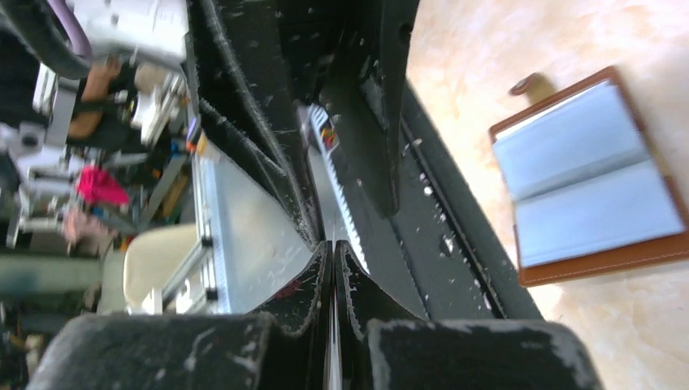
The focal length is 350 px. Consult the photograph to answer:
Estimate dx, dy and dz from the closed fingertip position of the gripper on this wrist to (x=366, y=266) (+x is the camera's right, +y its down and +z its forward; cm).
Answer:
(3.0, 6.2, 26.9)

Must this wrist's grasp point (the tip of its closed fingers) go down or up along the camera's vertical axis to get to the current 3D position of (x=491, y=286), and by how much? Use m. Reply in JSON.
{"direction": "down", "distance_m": 0.059}

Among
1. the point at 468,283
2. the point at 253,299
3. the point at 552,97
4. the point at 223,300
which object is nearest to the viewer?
the point at 552,97

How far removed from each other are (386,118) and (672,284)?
230 millimetres

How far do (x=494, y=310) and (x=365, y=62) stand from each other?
263 mm

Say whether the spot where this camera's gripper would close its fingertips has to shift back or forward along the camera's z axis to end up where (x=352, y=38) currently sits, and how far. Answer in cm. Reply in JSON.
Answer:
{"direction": "back", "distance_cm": 2.0}

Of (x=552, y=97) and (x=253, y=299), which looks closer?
(x=552, y=97)

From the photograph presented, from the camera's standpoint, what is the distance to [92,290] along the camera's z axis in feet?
16.59

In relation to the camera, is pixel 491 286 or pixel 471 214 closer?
pixel 491 286

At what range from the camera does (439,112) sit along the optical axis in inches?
15.13

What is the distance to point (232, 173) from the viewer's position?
75.5 cm

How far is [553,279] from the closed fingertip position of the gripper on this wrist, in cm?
17.8

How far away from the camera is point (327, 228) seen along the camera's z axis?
1.596 ft

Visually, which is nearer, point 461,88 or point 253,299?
point 461,88

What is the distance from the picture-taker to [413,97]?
418 millimetres

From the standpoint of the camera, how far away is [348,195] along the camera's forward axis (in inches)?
18.16

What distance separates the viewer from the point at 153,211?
10.946 ft

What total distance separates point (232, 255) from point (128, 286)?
2.647 feet

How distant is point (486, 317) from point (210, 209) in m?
0.67

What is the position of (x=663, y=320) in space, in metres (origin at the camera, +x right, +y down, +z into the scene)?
(0.206, 0.079, 0.225)

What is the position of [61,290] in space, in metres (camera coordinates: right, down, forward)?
(-4.000, 1.312, 4.898)

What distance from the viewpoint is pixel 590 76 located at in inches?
10.85

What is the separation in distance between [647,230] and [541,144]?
0.10 meters

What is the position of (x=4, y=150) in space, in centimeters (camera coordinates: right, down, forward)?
(-45.0, -6.2, 45.9)

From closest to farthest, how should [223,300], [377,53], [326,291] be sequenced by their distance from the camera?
[326,291]
[377,53]
[223,300]

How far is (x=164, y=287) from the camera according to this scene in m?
0.88

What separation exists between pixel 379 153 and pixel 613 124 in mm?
212
